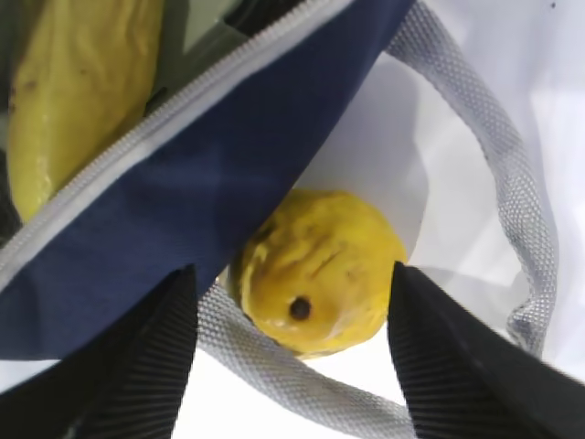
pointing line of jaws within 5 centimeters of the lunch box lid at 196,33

No.

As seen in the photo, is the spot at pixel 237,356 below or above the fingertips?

Below.

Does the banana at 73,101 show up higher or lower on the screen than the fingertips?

Higher.

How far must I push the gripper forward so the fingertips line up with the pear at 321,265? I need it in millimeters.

20 millimeters.

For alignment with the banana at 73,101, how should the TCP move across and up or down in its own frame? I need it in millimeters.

Left 62 millimeters, up 46 millimeters.

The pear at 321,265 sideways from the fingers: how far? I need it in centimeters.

Right 1.0 centimeters.

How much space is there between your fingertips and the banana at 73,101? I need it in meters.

0.084 meters.

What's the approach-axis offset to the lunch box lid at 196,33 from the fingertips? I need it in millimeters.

72 millimeters.

